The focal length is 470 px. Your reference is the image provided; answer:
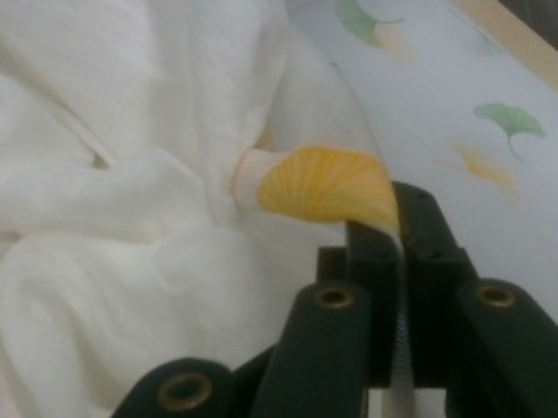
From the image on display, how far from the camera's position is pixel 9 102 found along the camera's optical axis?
0.180 meters

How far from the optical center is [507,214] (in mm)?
277

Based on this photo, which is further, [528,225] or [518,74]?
[518,74]

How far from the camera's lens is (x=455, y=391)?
69mm

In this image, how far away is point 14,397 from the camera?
159 mm

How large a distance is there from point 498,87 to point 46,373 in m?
0.338

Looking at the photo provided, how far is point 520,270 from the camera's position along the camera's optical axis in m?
0.257

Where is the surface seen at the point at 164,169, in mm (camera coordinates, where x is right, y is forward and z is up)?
(-41, 180, 15)

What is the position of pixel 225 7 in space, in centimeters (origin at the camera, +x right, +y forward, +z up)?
(-1.8, 16.2, 7.0)

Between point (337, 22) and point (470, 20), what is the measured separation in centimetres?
13.3

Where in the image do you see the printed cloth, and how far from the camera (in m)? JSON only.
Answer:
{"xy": [533, 199], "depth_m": 0.287}

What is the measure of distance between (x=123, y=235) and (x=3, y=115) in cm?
5.9

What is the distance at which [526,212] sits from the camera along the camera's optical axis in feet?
0.922

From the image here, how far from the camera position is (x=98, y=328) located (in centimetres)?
17.5

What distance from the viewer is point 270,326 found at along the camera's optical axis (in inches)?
6.93

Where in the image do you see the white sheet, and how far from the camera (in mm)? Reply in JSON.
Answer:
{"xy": [70, 147], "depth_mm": 185}

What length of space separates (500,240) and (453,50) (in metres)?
0.172

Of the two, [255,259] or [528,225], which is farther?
[528,225]

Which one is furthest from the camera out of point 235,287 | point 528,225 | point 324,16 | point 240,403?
point 324,16
